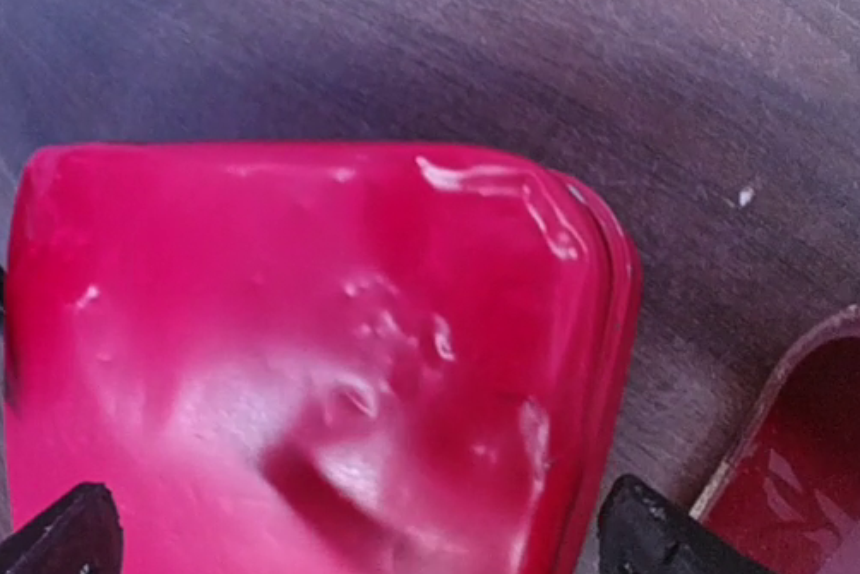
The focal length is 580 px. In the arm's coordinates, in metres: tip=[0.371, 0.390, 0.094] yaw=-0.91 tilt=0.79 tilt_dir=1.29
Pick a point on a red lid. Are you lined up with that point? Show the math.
Red lid: at (333, 367)
Spot straight below the gripper: (374, 512)
Offset right in the picture ~ -0.007 m
Offset up in the picture ~ 0.028 m
Picture right, in the arm's axes = (cos(yaw), sin(yaw)) = (cos(-0.91), sin(-0.91)) = (0.614, -0.790)
Picture up, in the arm's axes = (-sin(yaw), cos(yaw)) = (0.790, 0.614)
Move = offset right * picture right + offset up * picture up = -0.007 * (0.614, -0.790) + 0.028 * (0.790, 0.614) = (0.018, 0.023) m
New position = tip + move = (0.371, 0.390) + (0.018, 0.023) = (0.389, 0.413) m
Distance to move = sqrt(0.018**2 + 0.023**2) = 0.029 m
Lined up (within 0.02 m)? 0.029 >= 0.02, so no
